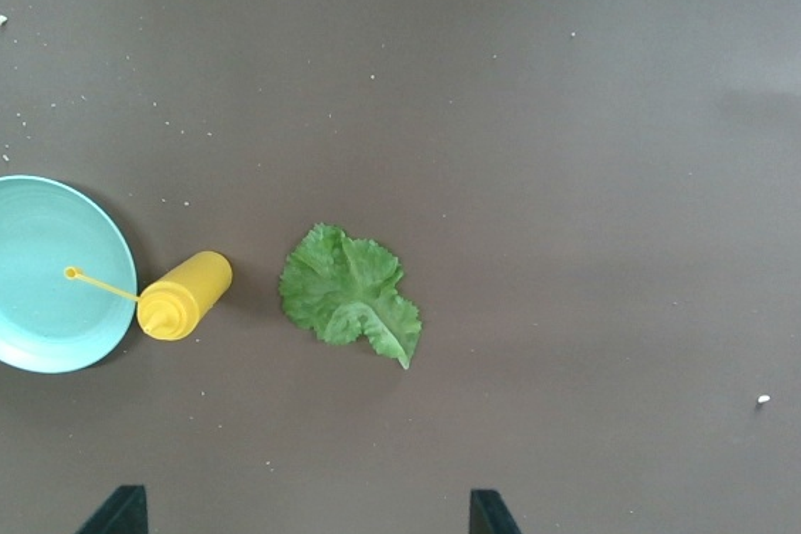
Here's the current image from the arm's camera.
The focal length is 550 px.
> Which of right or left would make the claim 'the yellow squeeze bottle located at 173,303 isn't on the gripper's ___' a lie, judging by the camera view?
Left
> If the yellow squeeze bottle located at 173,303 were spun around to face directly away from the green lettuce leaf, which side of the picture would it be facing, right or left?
Left
